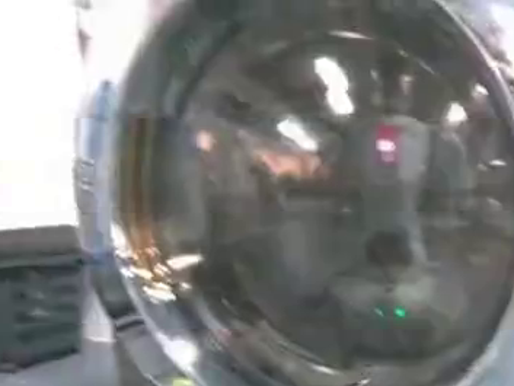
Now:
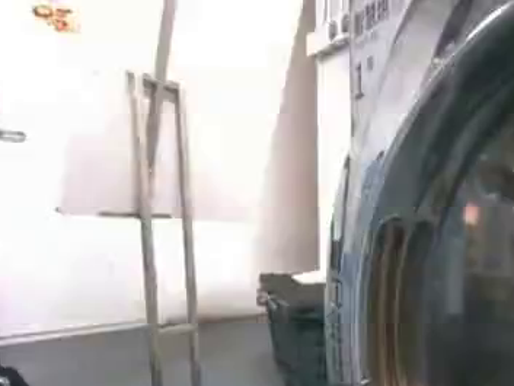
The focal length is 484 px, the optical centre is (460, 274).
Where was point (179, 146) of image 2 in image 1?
out of view
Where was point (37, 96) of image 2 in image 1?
out of view
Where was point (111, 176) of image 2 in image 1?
out of view
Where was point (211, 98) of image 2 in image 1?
out of view
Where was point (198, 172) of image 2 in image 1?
out of view
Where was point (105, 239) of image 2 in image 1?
out of view
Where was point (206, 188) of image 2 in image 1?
out of view
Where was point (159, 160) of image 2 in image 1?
out of view
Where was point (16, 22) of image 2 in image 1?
out of view
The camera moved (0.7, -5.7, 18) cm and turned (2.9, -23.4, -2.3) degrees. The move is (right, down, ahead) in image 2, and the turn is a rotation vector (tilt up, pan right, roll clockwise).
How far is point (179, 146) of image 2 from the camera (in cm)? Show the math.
Match in image 1: out of view, so can't triangulate
Estimated depth ≈ 145.7 cm
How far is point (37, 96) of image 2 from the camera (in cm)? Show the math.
Match in image 1: out of view, so can't triangulate
Estimated depth ≈ 255.4 cm
